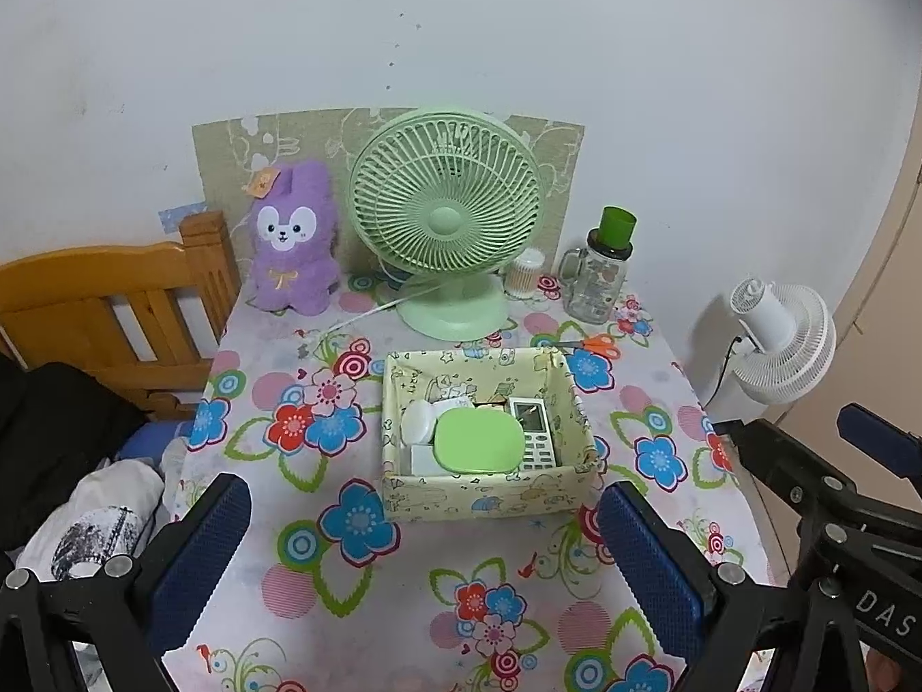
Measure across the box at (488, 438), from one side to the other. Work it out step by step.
True size ≈ 17.6 cm
Edges: (484, 348), (492, 517)
Apparent size = √((492 - 484)² + (517 - 348)²) = 169 px
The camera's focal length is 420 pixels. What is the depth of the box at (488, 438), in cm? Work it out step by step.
Distance from the camera = focal length × true size / apparent size = 420 × 17.6 / 169 = 43.7 cm
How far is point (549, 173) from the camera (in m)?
0.601
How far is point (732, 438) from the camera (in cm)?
131.9
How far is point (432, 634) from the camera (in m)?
0.326
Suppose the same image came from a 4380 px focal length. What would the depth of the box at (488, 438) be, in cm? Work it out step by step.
Distance from the camera = focal length × true size / apparent size = 4380 × 17.6 / 169 = 456.1 cm
